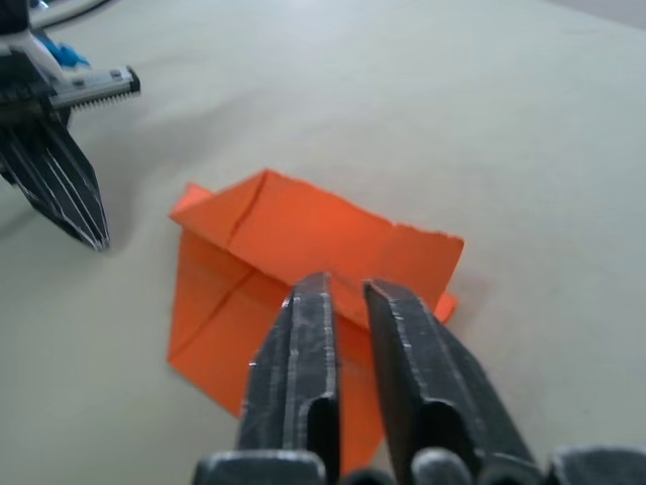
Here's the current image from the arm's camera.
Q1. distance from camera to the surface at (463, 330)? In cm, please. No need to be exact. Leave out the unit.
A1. 13

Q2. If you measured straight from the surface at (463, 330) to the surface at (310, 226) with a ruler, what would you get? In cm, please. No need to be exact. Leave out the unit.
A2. 7

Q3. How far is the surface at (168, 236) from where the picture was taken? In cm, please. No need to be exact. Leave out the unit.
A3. 18

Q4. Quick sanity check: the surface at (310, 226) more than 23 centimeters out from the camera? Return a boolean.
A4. false

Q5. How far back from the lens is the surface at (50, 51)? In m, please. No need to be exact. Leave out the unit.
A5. 0.20

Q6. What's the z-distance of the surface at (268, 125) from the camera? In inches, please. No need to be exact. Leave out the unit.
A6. 9

